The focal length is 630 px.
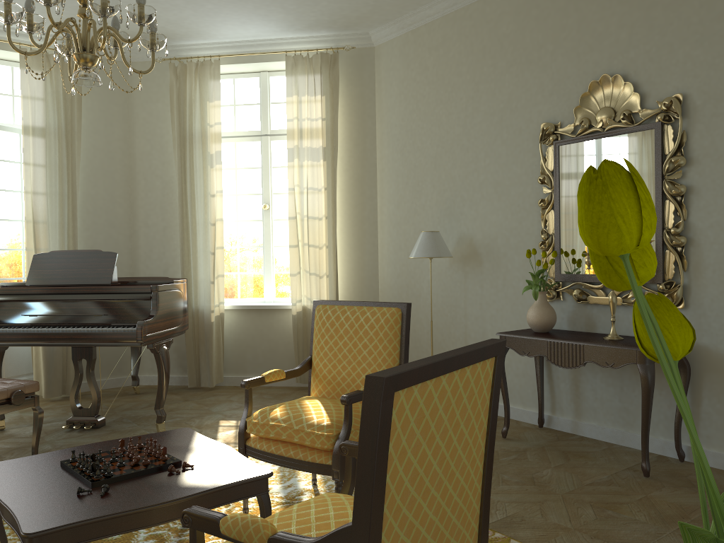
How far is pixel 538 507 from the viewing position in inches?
130

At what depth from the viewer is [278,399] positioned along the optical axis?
6.00 m

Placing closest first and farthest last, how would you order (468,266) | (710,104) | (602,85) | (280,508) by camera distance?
(280,508)
(710,104)
(602,85)
(468,266)

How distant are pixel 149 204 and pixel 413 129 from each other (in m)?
2.96

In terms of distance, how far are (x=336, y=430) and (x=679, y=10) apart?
3375 mm

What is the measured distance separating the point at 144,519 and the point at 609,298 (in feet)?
10.2

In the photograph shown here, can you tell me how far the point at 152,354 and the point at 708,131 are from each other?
558 cm

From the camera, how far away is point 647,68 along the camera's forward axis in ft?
13.6

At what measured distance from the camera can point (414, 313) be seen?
6.04 m

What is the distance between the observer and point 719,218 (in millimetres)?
3821

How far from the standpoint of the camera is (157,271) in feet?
22.2

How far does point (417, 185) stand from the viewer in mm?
5952

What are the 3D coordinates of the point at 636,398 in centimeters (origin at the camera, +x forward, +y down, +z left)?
(427, 87, -187)

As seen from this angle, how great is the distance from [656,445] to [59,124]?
5.95m

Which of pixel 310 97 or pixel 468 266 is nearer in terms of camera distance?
pixel 468 266

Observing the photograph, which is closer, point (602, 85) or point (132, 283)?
point (602, 85)

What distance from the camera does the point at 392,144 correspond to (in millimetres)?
6225

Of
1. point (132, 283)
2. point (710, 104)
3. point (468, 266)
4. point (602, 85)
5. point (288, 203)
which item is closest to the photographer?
point (710, 104)

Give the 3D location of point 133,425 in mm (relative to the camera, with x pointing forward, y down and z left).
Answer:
(5127, 1257, 1864)

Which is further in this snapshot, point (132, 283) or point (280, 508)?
point (132, 283)

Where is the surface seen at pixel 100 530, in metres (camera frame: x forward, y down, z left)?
(2.08, 0.86, 0.87)

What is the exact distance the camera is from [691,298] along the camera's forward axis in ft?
13.0

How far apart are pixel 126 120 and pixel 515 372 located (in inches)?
189
